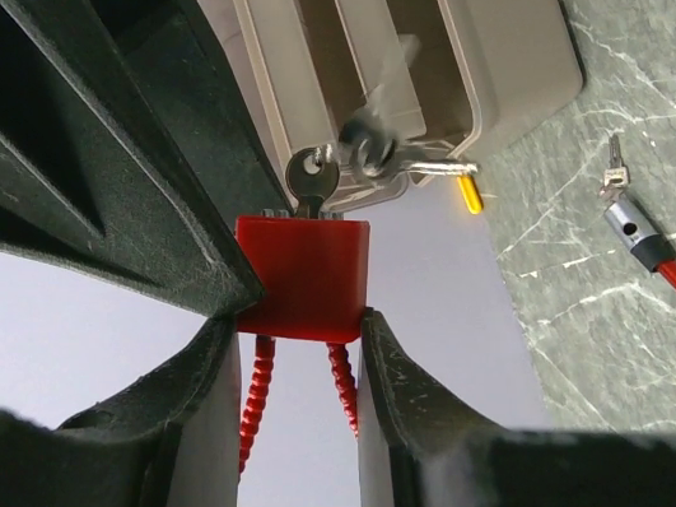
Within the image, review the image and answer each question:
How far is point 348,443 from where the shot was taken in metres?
0.703

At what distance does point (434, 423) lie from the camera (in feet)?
0.245

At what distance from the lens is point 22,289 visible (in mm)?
693

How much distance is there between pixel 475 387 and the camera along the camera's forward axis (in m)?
0.722

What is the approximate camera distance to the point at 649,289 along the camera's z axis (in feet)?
1.503

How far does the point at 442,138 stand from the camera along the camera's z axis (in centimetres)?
49.9

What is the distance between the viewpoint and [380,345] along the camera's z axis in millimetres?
110

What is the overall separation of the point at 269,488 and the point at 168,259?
64.1cm

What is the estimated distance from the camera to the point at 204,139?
0.166m

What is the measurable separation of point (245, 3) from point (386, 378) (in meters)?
0.500

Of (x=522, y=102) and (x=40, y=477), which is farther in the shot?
(x=522, y=102)

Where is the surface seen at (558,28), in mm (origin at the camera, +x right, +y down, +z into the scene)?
(181, -185, 452)

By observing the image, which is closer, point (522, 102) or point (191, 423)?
point (191, 423)

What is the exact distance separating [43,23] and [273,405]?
65.1cm

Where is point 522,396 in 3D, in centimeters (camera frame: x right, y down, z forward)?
(24.3, 18.8, 72.4)

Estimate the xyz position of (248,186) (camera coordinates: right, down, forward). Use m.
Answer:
(-0.027, -0.020, 0.168)

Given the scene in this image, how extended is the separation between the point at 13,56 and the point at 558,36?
17.50 inches

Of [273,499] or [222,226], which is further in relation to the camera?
[273,499]

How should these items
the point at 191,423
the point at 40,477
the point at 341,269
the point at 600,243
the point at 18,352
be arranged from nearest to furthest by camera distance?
the point at 40,477 < the point at 191,423 < the point at 341,269 < the point at 600,243 < the point at 18,352

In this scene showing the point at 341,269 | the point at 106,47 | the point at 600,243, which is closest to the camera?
the point at 106,47

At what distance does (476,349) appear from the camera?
0.729 metres

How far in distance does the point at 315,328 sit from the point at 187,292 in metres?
0.031

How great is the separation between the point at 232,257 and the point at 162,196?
0.019 m
